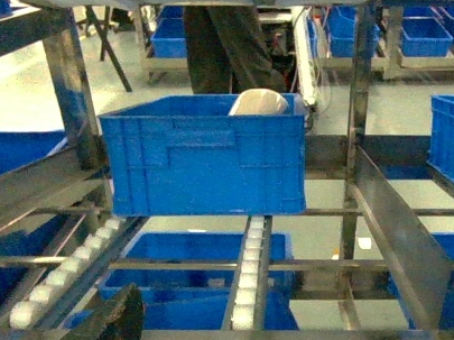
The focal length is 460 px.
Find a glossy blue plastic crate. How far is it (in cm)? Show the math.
Pixel: (186, 158)
Edge pixels: (109, 156), (304, 153)
Apparent size = √((304 - 109)² + (156 - 153)²) = 195 px
True size ≈ 30.2 cm
Distance = focal length × true size / apparent size = 460 × 30.2 / 195 = 71.2 cm
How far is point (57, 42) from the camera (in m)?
0.938
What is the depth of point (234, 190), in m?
0.726
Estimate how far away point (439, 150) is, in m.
1.034
